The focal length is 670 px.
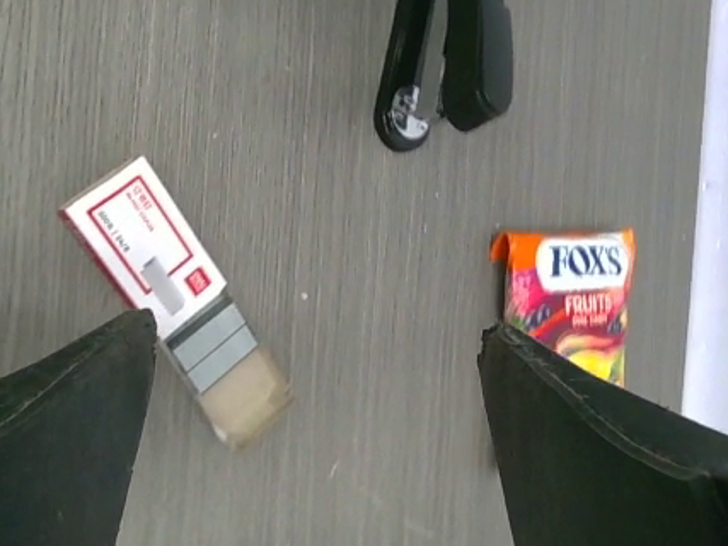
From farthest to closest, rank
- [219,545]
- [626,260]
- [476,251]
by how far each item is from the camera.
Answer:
[626,260], [476,251], [219,545]

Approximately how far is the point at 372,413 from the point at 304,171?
13.9 centimetres

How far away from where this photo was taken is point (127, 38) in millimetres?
272

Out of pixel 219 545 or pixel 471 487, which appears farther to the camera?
pixel 471 487

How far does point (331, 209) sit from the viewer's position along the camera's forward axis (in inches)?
13.62

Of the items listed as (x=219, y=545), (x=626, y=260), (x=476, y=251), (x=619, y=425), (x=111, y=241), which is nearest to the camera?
(x=619, y=425)

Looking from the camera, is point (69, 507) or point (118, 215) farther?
point (118, 215)

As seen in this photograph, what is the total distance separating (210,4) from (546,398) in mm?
255

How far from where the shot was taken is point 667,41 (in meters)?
0.552

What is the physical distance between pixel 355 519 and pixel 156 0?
28.1 cm

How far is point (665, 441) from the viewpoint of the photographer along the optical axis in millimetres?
82

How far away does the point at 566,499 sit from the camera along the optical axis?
99 mm

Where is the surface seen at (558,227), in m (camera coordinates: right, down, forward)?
(0.135, -0.032, 0.472)

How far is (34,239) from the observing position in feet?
0.835

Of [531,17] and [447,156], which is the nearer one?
[447,156]

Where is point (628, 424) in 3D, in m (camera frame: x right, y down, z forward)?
(0.034, 0.020, 0.089)

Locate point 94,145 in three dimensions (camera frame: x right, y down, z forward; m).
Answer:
(-0.111, -0.052, 0.267)

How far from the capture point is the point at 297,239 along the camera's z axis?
0.334 metres

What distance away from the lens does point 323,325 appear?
13.68 inches

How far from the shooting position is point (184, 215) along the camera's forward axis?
294 mm

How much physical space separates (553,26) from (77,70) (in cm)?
32.4

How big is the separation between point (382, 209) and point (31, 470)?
0.292 m

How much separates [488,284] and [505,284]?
0.55 inches
